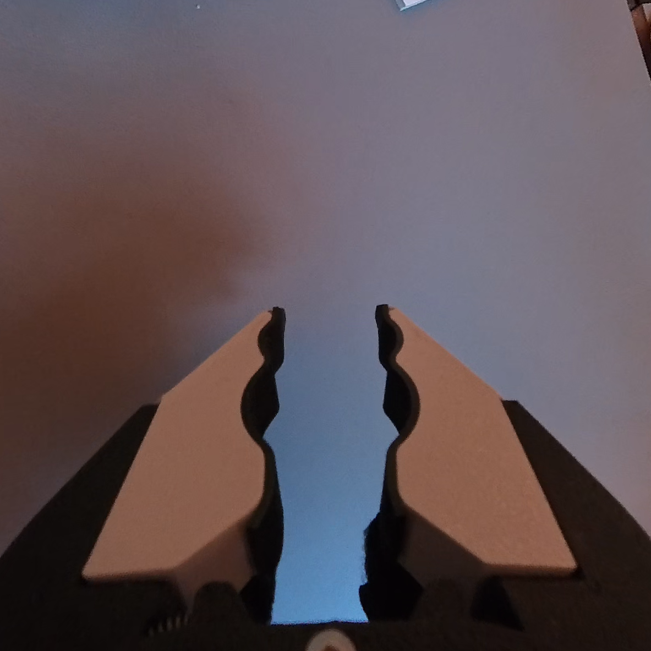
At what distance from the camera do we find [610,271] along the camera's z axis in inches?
10.69

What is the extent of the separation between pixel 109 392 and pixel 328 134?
132 mm

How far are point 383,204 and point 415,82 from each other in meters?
0.07

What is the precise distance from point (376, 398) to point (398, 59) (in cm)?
15.7

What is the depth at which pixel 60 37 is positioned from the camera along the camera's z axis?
149 millimetres

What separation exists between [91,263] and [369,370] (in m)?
0.11

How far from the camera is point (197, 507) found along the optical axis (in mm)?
71

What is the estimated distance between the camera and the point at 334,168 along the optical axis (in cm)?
19.0

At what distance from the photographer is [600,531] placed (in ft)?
0.21

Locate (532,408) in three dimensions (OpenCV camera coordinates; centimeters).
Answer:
(10.8, 4.4, 22.7)

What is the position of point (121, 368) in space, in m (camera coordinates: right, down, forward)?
(-0.065, 0.014, 0.143)

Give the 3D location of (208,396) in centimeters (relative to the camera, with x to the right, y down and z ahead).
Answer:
(-2.5, 1.6, 9.6)

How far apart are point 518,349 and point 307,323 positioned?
12.0 cm

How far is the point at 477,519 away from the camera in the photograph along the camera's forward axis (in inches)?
2.67

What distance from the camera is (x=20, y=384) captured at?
0.13 m

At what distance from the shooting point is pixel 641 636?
0.05m

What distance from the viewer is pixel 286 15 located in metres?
0.19

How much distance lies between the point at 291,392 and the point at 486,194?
146 millimetres
